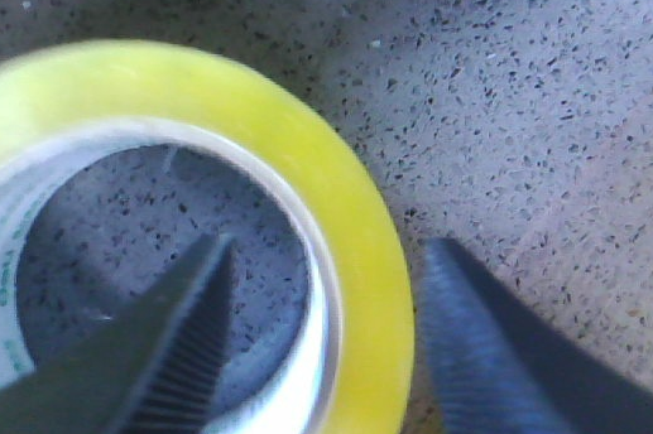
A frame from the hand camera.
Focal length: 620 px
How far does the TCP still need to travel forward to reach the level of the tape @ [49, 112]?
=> 0.8cm.
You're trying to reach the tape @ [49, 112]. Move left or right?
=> Left.
